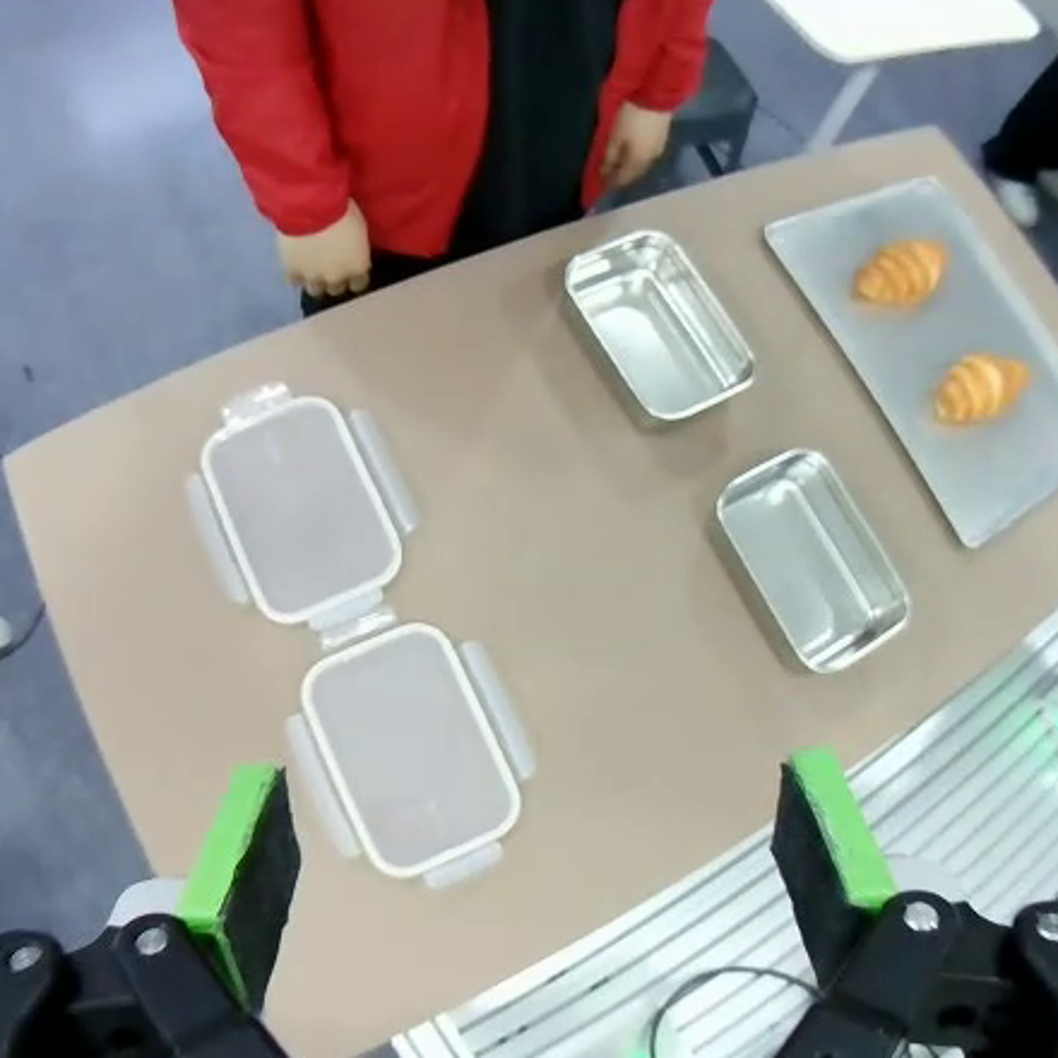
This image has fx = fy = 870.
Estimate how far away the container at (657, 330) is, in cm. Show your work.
True size ≈ 18.3 cm
Opposite edges: (602, 248), (707, 406)
Size in pixels = √((707 - 602)² + (406 - 248)²) = 190 px
Depth = focal length × true size / size in pixels = 870 × 18.3 / 190 = 83.8 cm
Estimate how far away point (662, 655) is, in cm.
73.8
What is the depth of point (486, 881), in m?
0.660
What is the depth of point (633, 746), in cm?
71.1
